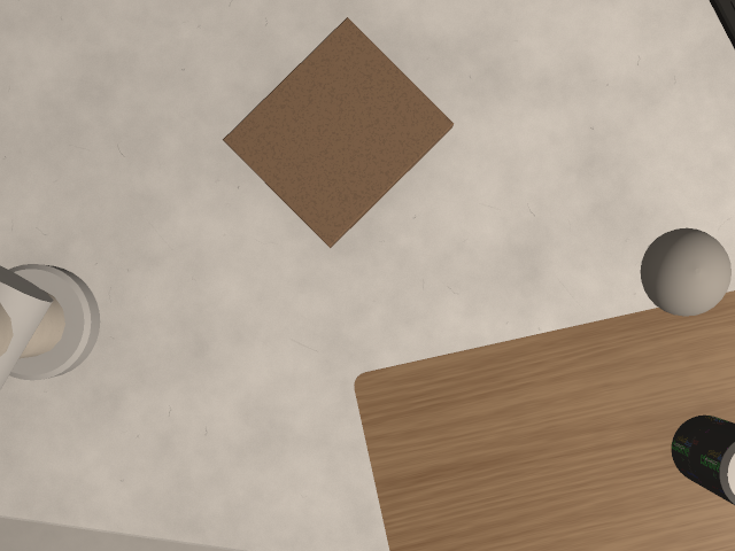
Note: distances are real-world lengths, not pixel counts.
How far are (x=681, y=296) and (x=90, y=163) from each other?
46.6cm

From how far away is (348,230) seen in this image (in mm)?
870

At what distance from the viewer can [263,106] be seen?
0.857m

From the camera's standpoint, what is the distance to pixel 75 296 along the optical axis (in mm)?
842

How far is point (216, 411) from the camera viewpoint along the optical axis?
2.863 feet

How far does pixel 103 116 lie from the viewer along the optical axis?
2.888 ft

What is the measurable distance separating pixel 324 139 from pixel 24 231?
24.7 centimetres

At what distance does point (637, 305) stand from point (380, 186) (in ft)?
0.732

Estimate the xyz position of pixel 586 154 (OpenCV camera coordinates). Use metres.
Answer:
(0.173, -0.096, 0.873)

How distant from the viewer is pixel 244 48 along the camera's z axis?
880 millimetres

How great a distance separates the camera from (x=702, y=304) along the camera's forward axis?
814mm

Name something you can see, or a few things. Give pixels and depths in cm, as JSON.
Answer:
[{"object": "box", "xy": [338, 132], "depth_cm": 85.5}, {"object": "ball", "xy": [686, 272], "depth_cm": 80.4}]

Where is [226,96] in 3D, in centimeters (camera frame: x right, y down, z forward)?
(-11.1, -14.1, 87.9)

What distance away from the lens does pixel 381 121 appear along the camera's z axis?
85.5 centimetres

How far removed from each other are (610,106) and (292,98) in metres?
0.250
